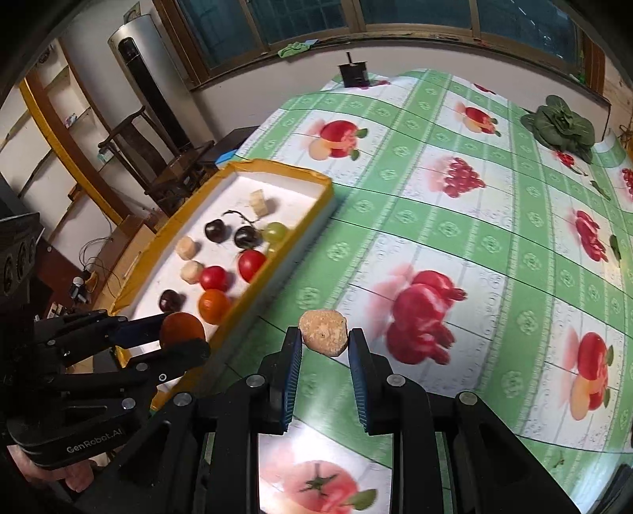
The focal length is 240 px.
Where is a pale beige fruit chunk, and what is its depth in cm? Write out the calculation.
Pixel: (323, 331)
Endpoints: (301, 333), (347, 333)
Span in the image = 347 - 301 = 46 px
True span ~ 2.3 cm
Depth = focal length * true span / span in the image = 240 * 2.3 / 46 = 12.0 cm
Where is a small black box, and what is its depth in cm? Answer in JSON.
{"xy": [353, 75], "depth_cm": 38.2}
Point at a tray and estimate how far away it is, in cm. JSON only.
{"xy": [317, 206], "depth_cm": 23.9}
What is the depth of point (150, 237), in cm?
140.4
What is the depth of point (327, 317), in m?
0.119
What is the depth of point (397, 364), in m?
0.177
